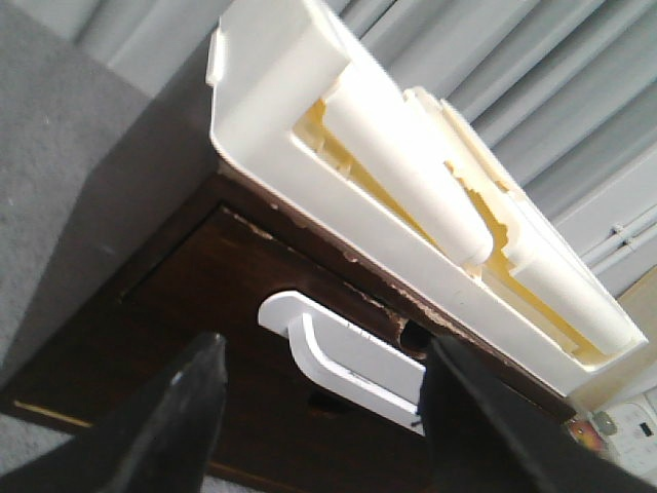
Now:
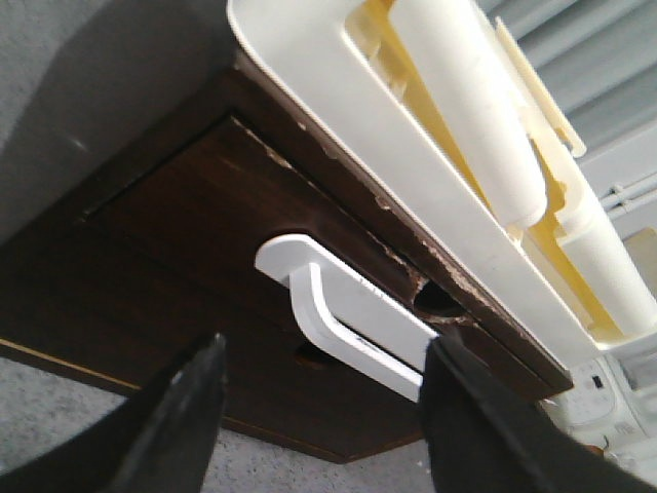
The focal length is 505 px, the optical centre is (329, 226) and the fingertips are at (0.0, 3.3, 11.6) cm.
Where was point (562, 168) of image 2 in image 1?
[502, 212]
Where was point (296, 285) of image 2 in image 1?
[293, 334]
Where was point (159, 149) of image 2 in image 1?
[172, 238]
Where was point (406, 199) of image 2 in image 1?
[370, 252]
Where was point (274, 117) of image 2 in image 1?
[252, 203]
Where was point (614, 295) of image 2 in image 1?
[578, 315]
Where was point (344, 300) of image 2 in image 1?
[336, 343]
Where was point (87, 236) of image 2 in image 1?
[124, 313]
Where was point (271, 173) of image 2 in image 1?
[258, 244]
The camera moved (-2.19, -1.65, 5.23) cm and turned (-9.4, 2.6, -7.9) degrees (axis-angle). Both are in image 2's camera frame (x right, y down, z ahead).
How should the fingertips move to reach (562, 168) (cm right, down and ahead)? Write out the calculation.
In image 1: (502, 212)
Lens distortion: small
Without the rotation = (502, 212) rotated by (9.4, -2.6, 7.9) degrees = (485, 152)
Disparity in x = 485 - 562 = -77 px
Pixels from centre = 485 - 329 = 156 px
Depth = (focal length * move right - pixels from centre * move ahead) / disparity = (505 * (-2.19) - 156 * 5.23) / (-77) = (-1105.95 - 815.88) / (-77) = -1921.83 / (-77) = 25.0 cm
Right of the camera = (x - centre x) * depth / focal length = (562 - 329) * 25.0 / 505 = 11.5 cm
Down from the camera = (y - centre y) * depth / focal length = (168 - 226) * 25.0 / 505 = -2.9 cm
Offset = (right, down, depth) - fingertips = (11.5, -2.9, 25.0) - (0.0, 3.3, 11.6) = (11.5, -6.2, 13.4) cm
Would closing now pinch that exact spot? no
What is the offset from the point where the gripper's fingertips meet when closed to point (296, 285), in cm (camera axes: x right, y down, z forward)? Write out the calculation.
In image 1: (293, 334)
Lens distortion: small
Without the rotation = (293, 334) rotated by (9.4, -2.6, 7.9) degrees = (262, 243)
Disparity in y = 243 - 285 = -42 px
Pixels from centre = 243 - 226 = 17 px
Depth = (focal length * move down - pixels from centre * move ahead) / disparity = (505 * (-1.65) - 17 * 5.23) / (-42) = (-833.25 - 88.91) / (-42) = -922.16 / (-42) = 22.0 cm
Right of the camera = (x - centre x) * depth / focal length = (296 - 329) * 22.0 / 505 = -1.4 cm
Down from the camera = (y - centre y) * depth / focal length = (285 - 226) * 22.0 / 505 = 2.6 cm
Offset = (right, down, depth) - fingertips = (-1.4, 2.6, 22.0) - (0.0, 3.3, 11.6) = (-1.4, -0.7, 10.4) cm
Would closing now pinch that exact spot? no
